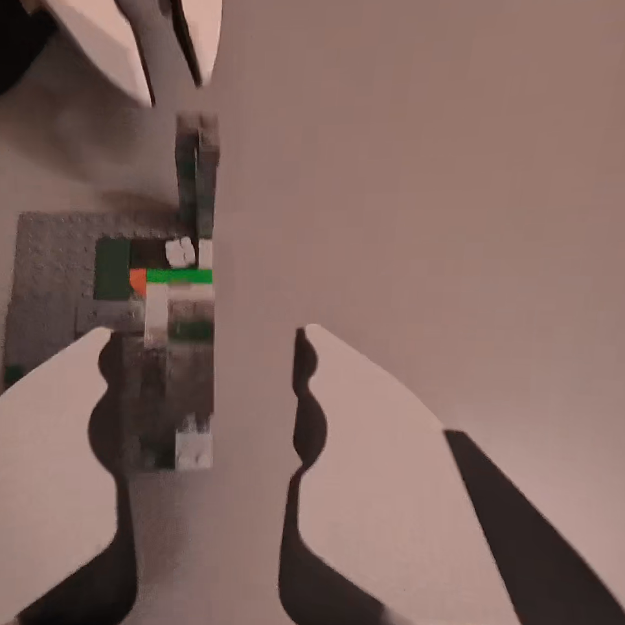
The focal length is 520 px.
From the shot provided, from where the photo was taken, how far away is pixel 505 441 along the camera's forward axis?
26.0 centimetres

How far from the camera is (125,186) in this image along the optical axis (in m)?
0.264

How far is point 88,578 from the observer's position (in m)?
0.060

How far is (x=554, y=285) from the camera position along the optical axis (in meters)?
0.291

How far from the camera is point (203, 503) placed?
0.728 ft

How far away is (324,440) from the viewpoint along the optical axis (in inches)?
3.60

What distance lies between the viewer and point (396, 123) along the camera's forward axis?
30.6 centimetres

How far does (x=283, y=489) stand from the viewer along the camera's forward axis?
0.231 meters
